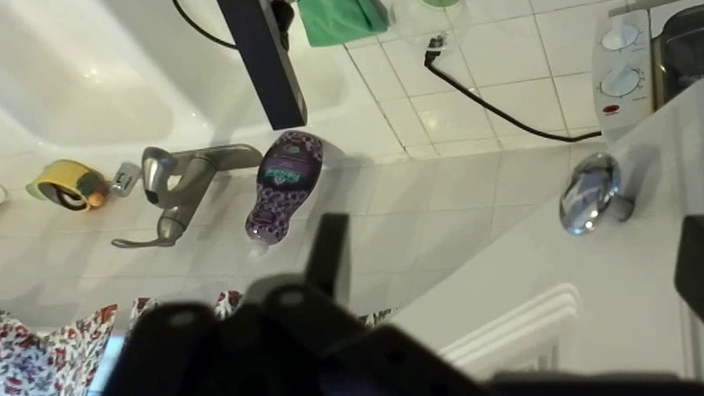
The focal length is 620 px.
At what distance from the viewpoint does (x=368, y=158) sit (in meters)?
1.125

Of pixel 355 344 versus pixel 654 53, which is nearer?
pixel 355 344

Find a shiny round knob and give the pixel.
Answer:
[591,192]

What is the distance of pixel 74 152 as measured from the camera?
1.388 metres

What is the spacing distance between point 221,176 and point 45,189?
16.68 inches

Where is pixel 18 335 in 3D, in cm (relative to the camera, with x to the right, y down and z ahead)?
(-59.4, 24.4, 117.2)

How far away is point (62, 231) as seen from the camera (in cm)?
147.0

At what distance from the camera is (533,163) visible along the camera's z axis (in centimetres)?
96.7

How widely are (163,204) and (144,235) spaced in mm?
318

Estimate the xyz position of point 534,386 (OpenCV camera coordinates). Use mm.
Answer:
(28, 29, 95)

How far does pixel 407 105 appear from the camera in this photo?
97.9 cm

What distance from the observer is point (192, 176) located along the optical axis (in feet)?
4.029

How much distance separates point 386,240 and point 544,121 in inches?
12.44

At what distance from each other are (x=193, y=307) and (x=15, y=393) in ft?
3.840

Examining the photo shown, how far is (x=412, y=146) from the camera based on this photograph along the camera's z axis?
1.058 meters

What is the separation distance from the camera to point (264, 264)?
43.37 inches

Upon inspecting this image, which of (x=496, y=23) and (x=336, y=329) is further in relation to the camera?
(x=496, y=23)
